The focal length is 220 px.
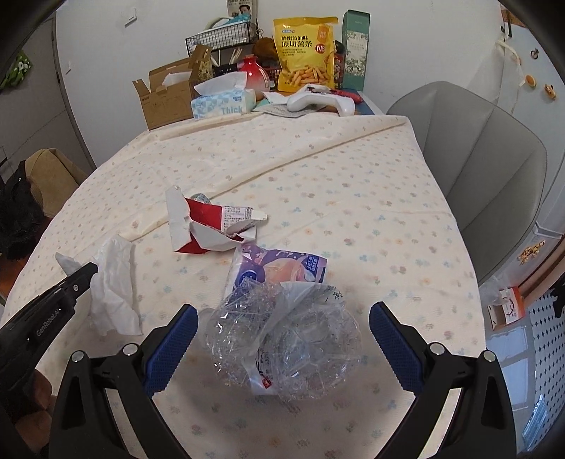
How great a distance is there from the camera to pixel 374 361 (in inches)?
4.93

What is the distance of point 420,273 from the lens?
0.543 feet

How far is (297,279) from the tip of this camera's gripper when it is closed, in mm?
22

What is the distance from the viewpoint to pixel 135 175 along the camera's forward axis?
308 millimetres

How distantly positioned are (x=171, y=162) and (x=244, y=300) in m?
0.308

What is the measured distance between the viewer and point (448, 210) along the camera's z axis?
21.8 cm

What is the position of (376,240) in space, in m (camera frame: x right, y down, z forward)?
(0.089, -0.002, 0.192)

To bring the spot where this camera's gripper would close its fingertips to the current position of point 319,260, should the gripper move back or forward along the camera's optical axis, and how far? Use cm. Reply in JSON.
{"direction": "forward", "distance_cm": 2.6}

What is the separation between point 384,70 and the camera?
23.68 inches

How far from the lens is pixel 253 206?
0.229 m

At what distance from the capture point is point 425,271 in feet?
0.545

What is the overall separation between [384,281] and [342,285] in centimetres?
3.8

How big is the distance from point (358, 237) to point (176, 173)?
269 millimetres

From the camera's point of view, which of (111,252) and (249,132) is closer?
(111,252)

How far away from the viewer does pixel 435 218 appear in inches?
8.16

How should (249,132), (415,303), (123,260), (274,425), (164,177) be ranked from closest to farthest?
(274,425) → (415,303) → (123,260) → (164,177) → (249,132)

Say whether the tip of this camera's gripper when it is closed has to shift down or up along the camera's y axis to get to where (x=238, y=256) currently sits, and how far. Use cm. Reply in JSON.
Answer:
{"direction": "up", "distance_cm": 2.6}

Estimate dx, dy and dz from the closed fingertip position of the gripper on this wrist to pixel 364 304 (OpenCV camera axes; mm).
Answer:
(62, 11, 25)

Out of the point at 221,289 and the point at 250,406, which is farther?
the point at 221,289

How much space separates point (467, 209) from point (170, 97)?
0.796m

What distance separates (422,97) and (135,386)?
0.699 m

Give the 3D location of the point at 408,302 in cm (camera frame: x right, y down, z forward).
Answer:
(10.3, 4.9, 15.0)

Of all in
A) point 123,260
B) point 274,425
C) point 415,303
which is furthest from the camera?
point 123,260

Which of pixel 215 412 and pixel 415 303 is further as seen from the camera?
pixel 415 303

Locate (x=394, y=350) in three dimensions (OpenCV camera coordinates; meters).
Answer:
(0.050, 0.048, 0.078)

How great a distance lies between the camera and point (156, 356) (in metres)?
0.065

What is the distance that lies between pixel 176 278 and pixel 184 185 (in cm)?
14.3
